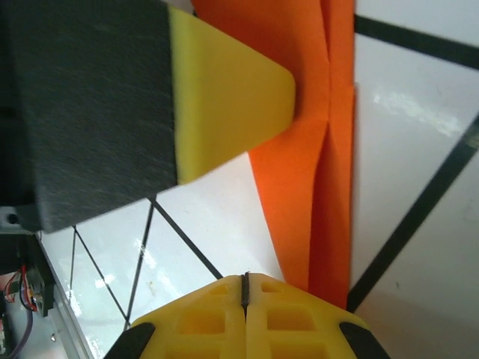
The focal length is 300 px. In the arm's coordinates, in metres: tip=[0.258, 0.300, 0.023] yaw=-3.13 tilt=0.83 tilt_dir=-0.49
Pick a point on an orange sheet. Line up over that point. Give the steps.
Orange sheet: pixel (301, 167)
Where the gripper would land: (273, 277)
Error right in the image ≈ 0.013 m
Error up in the image ≈ 0.039 m
Image right, in the arm's axes = (cos(yaw), sin(yaw)) = (cos(-3.13), sin(-3.13)) = (-1.000, -0.012)
Image up, in the arm's axes = (-sin(yaw), cos(yaw)) = (0.012, -1.000)
Move = error right × image right + error up × image up = 0.013 × (-1.000, -0.012) + 0.039 × (0.012, -1.000) = (-0.013, -0.039) m
New position = tip + move = (0.258, 0.300) + (-0.013, -0.039) = (0.245, 0.261) m
Distance to move = √((-0.013)² + (-0.039)²) = 0.041 m
Lined up before moving (within 0.02 m)? 0.041 ≥ 0.02, so no
